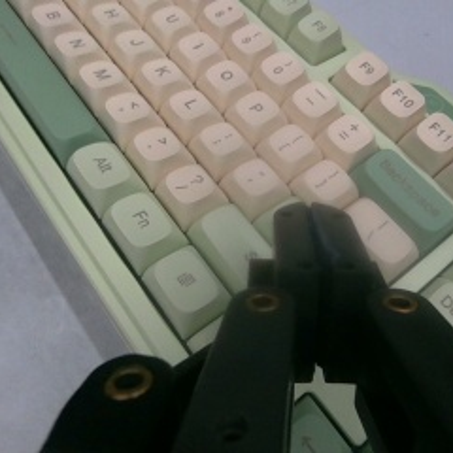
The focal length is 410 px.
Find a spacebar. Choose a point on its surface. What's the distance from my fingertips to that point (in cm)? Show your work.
Where the fingertips would meet: at (307, 250), depth ≈ 11.2 cm
Spacebar: at (53, 108), depth ≈ 13.7 cm
Forward = object depth - fingertip depth = 13.7 - 11.2 = 2.5 cm
Right of the fingertips ≈ -8.3 cm
Down from the fingertips ≈ -4.6 cm
Total distance = √(forward² + right² + down²) = √(2.5² + (-8.3)² + (-4.6)²) = 9.8 cm
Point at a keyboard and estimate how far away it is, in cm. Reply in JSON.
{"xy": [187, 114], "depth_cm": 14.3}
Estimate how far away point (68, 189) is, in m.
0.130
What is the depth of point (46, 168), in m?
0.133
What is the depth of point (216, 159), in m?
0.136
